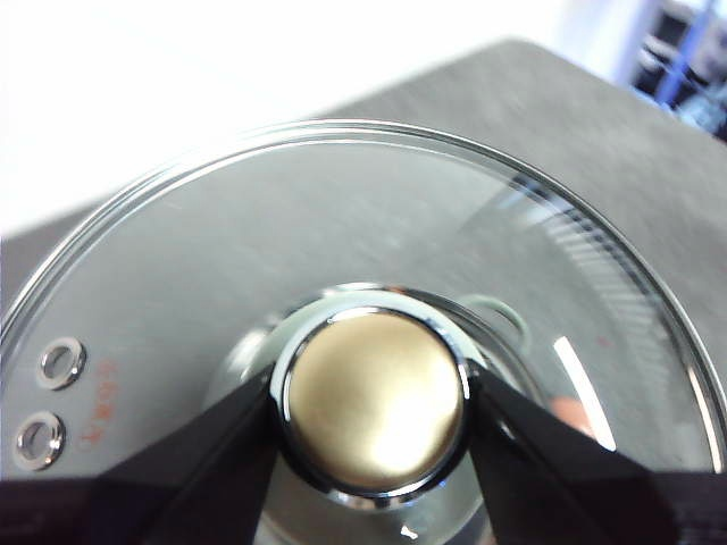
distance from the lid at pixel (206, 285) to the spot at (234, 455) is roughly 20.0 in
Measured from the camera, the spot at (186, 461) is 3.3 in away.
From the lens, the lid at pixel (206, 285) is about 22.6 in away.
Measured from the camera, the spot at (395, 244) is 24.7 in away.
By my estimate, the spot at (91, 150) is 24.3 in from the camera.
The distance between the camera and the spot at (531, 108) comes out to 34.1 in.
